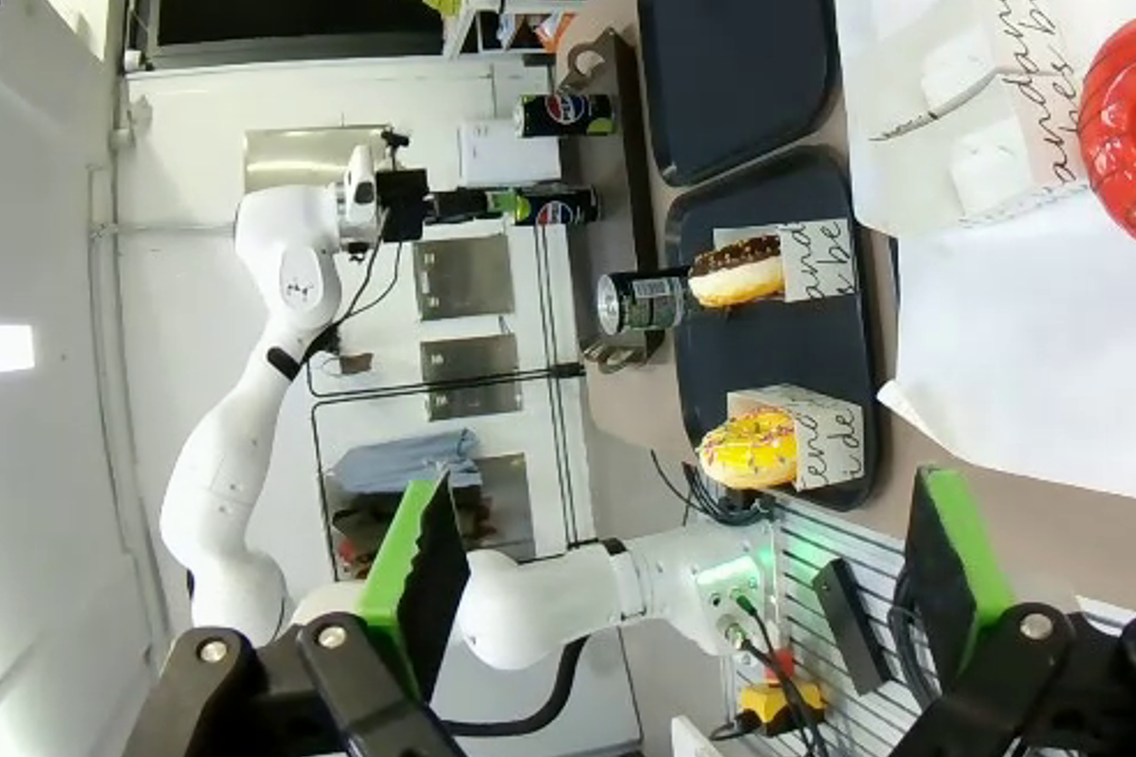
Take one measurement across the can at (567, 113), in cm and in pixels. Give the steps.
True size ≈ 11.6 cm
Edge pixels: (515, 115), (612, 112)
Apparent size = √((612 - 515)² + (115 - 112)²) = 97 px
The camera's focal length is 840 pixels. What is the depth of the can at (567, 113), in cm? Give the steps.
Distance from the camera = focal length · true size / apparent size = 840 · 11.6 / 97 = 100.5 cm
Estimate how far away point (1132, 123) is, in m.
0.30
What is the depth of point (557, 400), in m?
4.92
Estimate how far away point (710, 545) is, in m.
1.05
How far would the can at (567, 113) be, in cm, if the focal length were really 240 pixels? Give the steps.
Distance from the camera = focal length · true size / apparent size = 240 · 11.6 / 97 = 28.7 cm
